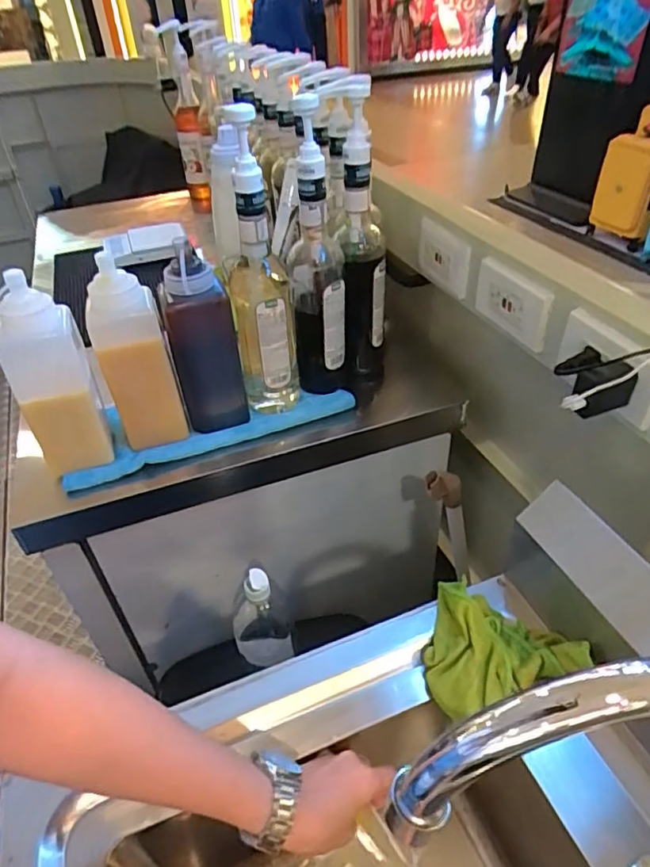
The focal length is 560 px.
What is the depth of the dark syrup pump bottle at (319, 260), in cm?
74.1
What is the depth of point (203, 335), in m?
0.67
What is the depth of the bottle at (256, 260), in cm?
68.2
